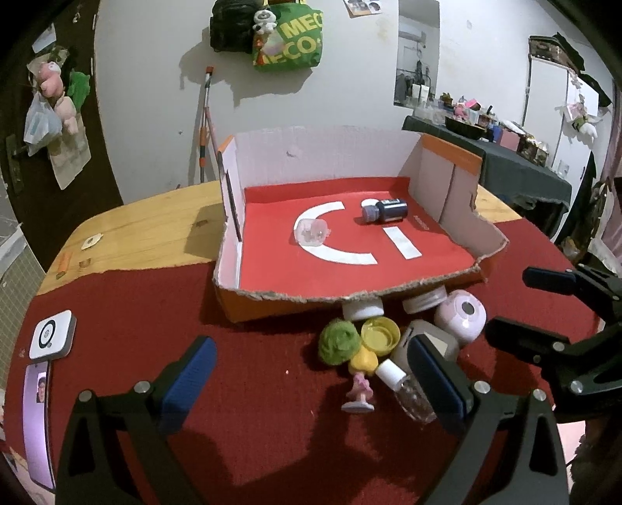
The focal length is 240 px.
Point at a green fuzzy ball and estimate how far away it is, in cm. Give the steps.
Pixel: (337, 342)
Edges: (323, 328), (352, 357)
Size in pixels = sqrt((352 - 323)**2 + (357 - 328)**2) = 41 px
Real size ~ 2.7 cm
Distance from the camera = focal length * real size / size in pixels = 240 * 2.7 / 41 = 15.8 cm
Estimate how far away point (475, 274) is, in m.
0.20
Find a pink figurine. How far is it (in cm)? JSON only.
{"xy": [360, 392], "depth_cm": 13.5}
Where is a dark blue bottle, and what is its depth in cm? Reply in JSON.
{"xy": [385, 211], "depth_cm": 27.7}
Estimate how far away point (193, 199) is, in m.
0.37
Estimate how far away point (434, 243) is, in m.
0.26
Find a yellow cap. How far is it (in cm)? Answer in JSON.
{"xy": [380, 335], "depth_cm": 17.3}
